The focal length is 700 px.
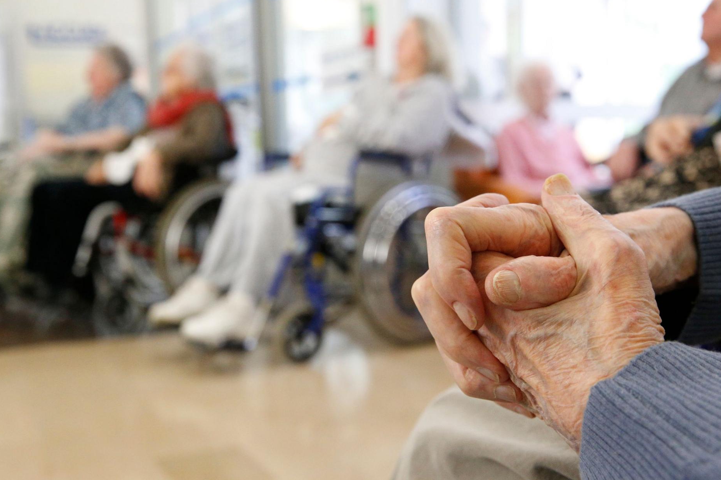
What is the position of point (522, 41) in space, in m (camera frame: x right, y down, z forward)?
(0.83, -1.02, 3.59)

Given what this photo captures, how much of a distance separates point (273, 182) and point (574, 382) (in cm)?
240

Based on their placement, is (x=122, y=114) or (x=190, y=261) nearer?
(x=190, y=261)

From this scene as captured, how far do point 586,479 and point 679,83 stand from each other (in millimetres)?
1975

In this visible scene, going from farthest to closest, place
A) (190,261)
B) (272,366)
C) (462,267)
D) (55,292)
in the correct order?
(55,292)
(190,261)
(272,366)
(462,267)

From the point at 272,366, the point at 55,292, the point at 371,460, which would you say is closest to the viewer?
the point at 371,460

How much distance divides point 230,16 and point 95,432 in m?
3.78

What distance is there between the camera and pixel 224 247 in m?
2.87

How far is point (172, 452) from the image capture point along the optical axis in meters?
1.85

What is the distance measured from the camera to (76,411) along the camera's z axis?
2.21 meters

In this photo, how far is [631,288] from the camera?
54 centimetres

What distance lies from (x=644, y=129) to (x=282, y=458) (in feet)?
4.73

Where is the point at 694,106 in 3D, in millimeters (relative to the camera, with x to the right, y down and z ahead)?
(990, -395, 2064)

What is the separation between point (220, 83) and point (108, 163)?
0.99m

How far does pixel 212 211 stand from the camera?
3.30 m

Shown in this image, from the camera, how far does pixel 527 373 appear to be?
0.59 metres

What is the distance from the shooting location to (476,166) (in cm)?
306

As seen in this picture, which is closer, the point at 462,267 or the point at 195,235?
the point at 462,267

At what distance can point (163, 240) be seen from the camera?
3.11m

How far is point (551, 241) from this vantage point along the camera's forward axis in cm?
63

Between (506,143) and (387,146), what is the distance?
0.61 metres

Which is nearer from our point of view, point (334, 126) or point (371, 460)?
point (371, 460)

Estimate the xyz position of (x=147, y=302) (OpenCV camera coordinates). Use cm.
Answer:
(-107, 32, 354)
